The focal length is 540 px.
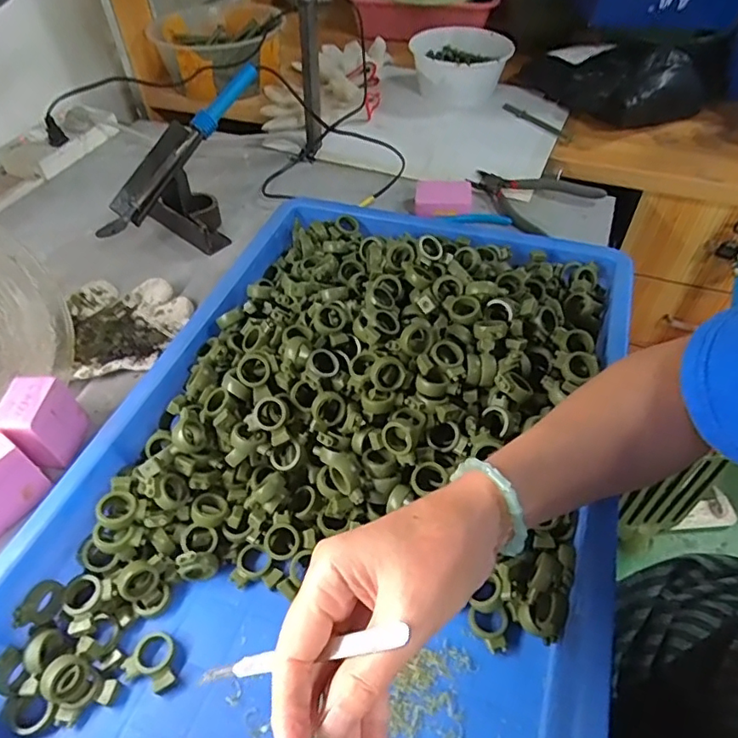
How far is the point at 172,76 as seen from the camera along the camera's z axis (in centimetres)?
95.2

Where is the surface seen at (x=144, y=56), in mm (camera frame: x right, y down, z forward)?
(-407, -568, 976)

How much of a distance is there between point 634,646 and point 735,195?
0.630 meters

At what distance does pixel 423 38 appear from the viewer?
97.8cm

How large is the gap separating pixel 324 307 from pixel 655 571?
363 millimetres

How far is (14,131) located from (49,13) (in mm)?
198

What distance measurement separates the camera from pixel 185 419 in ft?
1.352

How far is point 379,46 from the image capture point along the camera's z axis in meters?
1.054

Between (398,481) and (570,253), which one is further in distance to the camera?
(570,253)

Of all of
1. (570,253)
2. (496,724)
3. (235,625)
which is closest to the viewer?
(496,724)

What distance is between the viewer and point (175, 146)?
2.154 feet

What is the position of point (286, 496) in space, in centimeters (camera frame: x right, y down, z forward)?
(-6.5, 10.0, 42.3)

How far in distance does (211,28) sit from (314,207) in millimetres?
692

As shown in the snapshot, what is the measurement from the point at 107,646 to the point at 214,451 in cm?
14.8

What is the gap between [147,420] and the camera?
433 millimetres

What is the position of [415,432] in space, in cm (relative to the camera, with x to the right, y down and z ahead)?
(3.4, 4.6, 39.0)

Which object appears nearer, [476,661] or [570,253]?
[476,661]

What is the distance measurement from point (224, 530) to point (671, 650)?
0.360 m

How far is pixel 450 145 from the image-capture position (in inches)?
32.26

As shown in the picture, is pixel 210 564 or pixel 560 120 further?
pixel 560 120

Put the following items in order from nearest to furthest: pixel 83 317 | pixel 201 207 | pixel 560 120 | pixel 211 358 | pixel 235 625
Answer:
pixel 235 625, pixel 211 358, pixel 83 317, pixel 201 207, pixel 560 120

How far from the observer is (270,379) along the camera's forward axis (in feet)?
1.428

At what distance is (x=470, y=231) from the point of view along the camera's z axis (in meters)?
0.562
